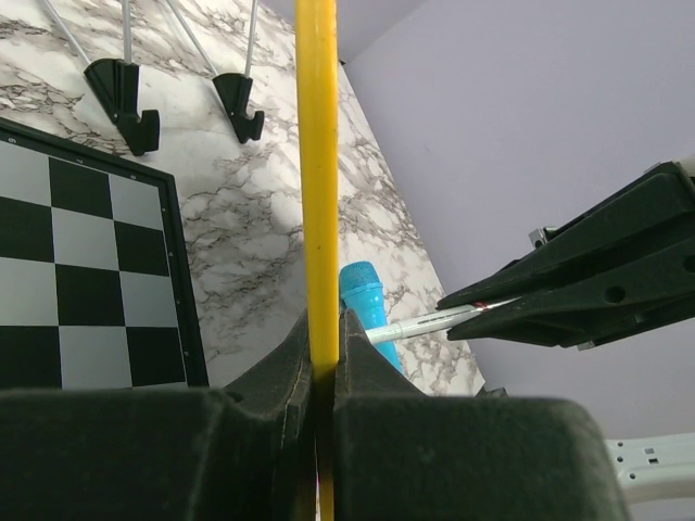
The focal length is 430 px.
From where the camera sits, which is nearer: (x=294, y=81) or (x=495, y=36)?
(x=294, y=81)

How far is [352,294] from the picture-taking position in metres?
0.470

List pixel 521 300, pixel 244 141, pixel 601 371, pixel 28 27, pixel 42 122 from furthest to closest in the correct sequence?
pixel 601 371
pixel 244 141
pixel 28 27
pixel 42 122
pixel 521 300

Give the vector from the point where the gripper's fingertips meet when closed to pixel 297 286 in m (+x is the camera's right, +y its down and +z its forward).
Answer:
(-0.048, 0.002, 0.286)

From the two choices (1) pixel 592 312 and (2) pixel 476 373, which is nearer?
(1) pixel 592 312

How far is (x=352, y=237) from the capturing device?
0.583 m

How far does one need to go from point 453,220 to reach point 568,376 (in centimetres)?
34.8

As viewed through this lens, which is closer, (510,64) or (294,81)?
(294,81)

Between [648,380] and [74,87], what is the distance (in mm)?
853

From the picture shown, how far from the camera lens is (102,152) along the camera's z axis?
284mm

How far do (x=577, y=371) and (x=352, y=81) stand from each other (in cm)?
72.6

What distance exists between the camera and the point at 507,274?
0.716ft

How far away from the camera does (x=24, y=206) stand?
0.751 ft

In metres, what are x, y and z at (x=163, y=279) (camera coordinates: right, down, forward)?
(-0.125, 0.009, 0.284)

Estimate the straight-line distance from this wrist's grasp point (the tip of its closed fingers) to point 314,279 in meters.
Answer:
0.067

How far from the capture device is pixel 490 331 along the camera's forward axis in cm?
22.4

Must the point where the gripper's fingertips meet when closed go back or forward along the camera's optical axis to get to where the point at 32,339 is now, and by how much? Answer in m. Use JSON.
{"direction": "forward", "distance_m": 0.057}

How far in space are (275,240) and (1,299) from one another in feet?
0.838

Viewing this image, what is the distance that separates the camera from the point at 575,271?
0.713 feet

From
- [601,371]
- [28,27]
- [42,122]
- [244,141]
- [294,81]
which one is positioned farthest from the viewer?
[601,371]

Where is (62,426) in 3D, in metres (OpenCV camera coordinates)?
(-0.023, 0.013, 0.033)

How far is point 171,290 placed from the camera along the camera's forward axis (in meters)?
0.285

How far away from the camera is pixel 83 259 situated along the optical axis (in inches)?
9.58

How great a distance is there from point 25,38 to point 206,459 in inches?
14.96

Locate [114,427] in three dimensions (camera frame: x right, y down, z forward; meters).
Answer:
(-0.018, 0.013, 0.033)

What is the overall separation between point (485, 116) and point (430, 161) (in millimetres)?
129

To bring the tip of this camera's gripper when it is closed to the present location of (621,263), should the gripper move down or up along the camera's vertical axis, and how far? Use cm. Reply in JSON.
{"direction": "up", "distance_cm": 2.0}
